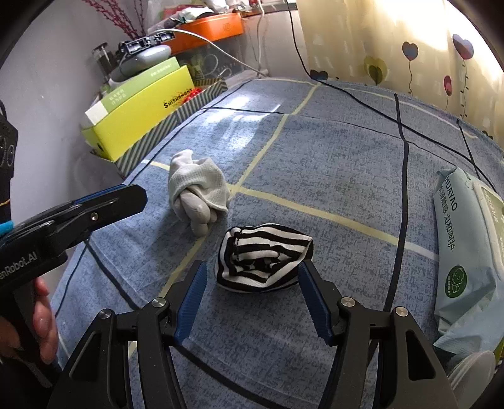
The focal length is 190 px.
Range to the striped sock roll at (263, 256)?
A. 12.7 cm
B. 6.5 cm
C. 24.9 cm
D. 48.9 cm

A

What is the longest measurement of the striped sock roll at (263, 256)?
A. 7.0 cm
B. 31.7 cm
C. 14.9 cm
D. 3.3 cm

A

